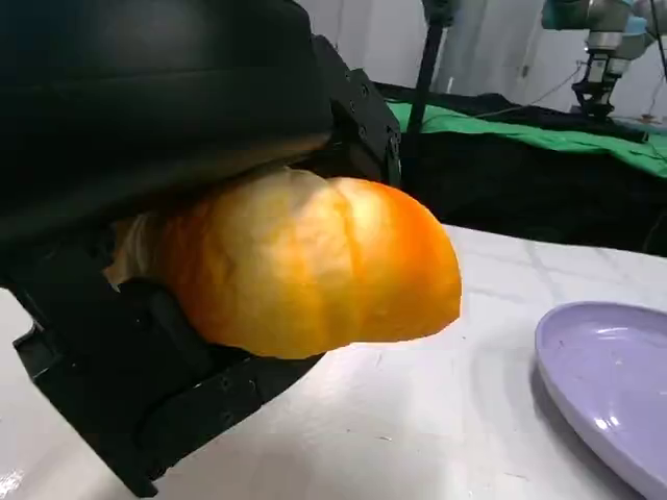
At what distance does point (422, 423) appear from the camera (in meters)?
0.209

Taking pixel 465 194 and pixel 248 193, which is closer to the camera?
pixel 248 193

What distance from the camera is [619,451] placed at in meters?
0.173

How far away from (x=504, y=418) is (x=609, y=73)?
1191 mm

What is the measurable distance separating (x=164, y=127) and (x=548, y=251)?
1.668ft

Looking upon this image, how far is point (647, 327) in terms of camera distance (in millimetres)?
296

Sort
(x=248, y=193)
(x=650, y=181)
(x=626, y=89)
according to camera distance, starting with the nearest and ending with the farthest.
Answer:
(x=248, y=193), (x=650, y=181), (x=626, y=89)

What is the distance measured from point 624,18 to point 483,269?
999mm

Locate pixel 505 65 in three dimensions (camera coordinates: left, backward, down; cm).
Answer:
(-72.8, -177.5, -81.8)

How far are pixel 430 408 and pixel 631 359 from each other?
162 millimetres

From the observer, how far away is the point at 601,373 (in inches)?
10.32

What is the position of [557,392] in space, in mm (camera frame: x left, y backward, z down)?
(-112, -209, 72)

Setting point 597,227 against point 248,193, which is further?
point 597,227

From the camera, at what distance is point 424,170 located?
77.0 cm

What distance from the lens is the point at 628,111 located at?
1.791 m

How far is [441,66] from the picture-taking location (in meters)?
1.787

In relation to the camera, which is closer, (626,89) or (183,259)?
(183,259)

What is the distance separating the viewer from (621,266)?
1.564 feet

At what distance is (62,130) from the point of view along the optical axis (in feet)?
0.179

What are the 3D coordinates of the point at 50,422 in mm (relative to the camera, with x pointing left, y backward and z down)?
(127, -179, 76)

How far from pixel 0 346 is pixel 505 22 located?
200.0 cm

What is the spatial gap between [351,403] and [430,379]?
54 mm

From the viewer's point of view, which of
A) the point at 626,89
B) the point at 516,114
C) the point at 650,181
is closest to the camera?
the point at 650,181
